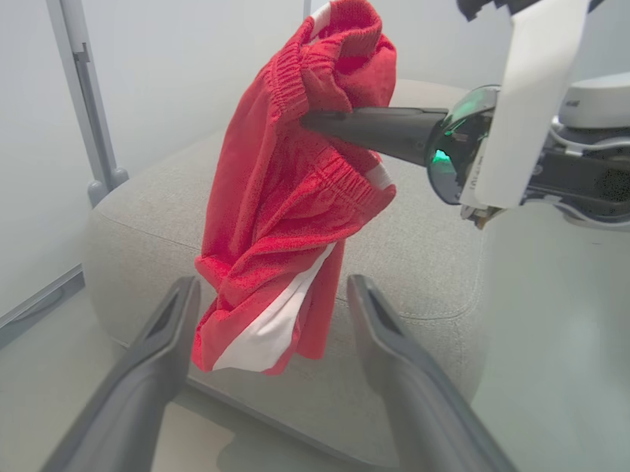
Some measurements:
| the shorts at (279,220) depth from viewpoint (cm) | 22.8 |
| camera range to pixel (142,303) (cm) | 47.6 |
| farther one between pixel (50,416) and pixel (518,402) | pixel (518,402) |
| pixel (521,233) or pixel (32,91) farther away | pixel (521,233) |
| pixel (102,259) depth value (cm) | 48.5 |
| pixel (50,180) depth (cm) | 67.0 |
